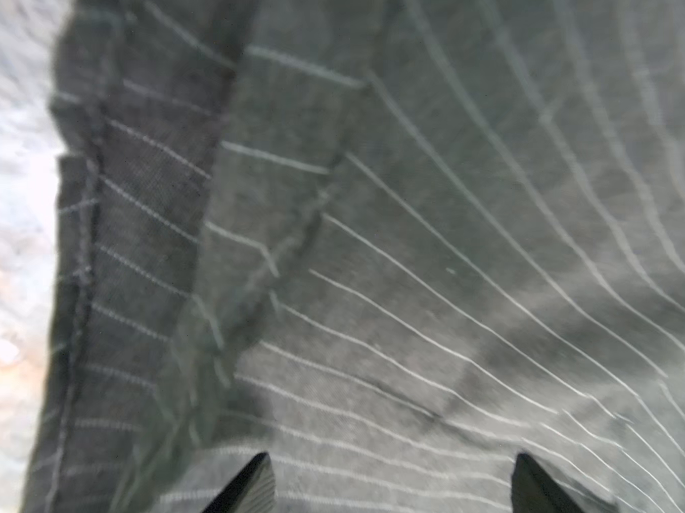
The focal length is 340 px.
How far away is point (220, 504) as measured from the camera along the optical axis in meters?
0.075

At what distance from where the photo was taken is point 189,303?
0.086m

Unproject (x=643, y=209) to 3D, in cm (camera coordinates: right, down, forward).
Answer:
(8.5, -1.3, 8.5)

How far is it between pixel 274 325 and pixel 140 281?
3.1 centimetres

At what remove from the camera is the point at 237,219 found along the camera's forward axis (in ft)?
0.262

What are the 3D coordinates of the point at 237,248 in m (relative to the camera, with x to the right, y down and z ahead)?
(-0.023, -0.001, 0.082)

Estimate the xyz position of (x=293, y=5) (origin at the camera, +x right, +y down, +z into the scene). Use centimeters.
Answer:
(-0.8, -4.2, 6.5)

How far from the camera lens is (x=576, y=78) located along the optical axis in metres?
0.071

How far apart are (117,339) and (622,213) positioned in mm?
133

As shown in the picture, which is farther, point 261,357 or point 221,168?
point 261,357

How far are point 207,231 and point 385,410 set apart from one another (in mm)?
76

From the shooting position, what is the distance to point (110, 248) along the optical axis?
0.078 meters

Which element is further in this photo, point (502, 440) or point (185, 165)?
point (502, 440)

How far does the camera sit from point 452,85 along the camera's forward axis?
7.2cm

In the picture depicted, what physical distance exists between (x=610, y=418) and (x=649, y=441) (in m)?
0.044

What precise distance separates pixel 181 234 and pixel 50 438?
6.0cm

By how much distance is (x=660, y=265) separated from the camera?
9.4cm

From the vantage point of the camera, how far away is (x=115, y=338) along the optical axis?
86mm

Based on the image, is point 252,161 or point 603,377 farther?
point 603,377

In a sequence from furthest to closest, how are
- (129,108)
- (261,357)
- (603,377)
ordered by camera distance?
(603,377) → (261,357) → (129,108)

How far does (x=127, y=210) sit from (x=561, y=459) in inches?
7.22

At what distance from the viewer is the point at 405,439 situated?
0.389 feet

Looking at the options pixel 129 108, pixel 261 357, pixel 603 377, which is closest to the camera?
pixel 129 108
